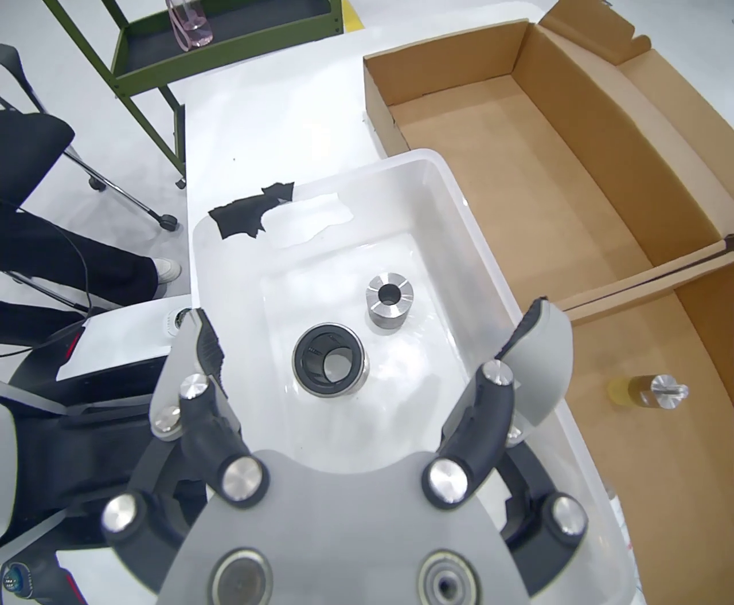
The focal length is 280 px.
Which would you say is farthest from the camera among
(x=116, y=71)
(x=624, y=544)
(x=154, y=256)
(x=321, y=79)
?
(x=154, y=256)

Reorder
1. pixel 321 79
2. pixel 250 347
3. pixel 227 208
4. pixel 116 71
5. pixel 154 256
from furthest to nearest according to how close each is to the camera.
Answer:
pixel 154 256, pixel 116 71, pixel 321 79, pixel 250 347, pixel 227 208

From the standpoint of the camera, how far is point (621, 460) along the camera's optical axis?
0.201m

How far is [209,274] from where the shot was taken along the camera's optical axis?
0.207 m

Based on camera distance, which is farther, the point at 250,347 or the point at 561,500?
the point at 250,347

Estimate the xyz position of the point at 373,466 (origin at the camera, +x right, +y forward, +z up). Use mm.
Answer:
(12, 229, -148)

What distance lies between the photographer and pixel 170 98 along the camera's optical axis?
0.943 m

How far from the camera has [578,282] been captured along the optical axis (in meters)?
0.251

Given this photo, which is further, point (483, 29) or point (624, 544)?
point (483, 29)

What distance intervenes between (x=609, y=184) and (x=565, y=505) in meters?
0.333

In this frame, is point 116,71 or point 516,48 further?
point 116,71

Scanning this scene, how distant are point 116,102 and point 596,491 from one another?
2205 mm

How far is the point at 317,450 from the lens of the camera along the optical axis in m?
0.237

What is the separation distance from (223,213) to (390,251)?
15.7 cm

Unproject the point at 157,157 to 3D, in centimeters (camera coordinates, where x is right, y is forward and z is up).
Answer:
(-90.7, 118.4, 60.8)

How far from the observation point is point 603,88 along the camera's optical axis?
242 millimetres

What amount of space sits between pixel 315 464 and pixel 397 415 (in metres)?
0.082

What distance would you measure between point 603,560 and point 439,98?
44.6cm

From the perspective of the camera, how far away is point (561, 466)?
0.478ft

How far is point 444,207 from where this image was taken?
206mm

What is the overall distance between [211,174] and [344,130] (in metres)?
0.180

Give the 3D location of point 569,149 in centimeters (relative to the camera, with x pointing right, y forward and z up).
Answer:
(24.0, 29.6, 16.4)

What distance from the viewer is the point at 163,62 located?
2.133 feet
